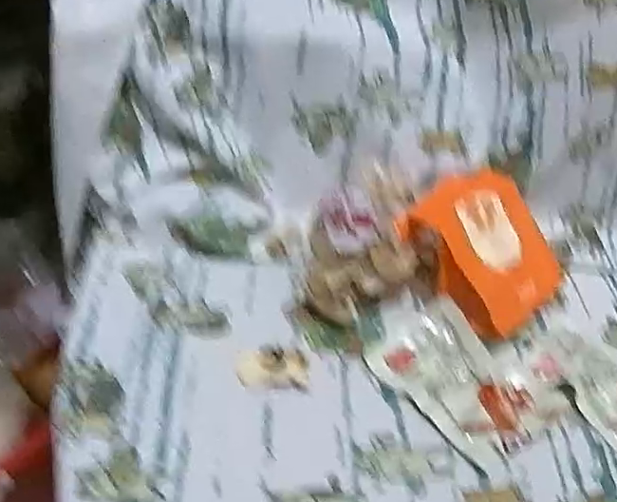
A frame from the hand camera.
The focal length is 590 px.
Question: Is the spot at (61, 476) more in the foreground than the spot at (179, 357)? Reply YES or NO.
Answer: YES

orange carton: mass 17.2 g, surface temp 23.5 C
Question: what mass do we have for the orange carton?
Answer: 17.2 g

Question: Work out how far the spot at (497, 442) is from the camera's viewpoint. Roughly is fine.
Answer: 32cm

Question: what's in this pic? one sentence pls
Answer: A blurry view of an orange carton, some plastic packets and a few small tan items lying on a white patterned fabric with blue-green streaks.

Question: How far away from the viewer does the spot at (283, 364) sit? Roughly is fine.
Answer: 36cm

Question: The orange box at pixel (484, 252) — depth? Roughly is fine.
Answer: 37cm

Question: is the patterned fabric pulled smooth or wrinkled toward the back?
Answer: wrinkled

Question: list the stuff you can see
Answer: An orange carton, a clear packet of tan pieces, whitish packets with red marks, a small loose pale piece and a patterned cloth.

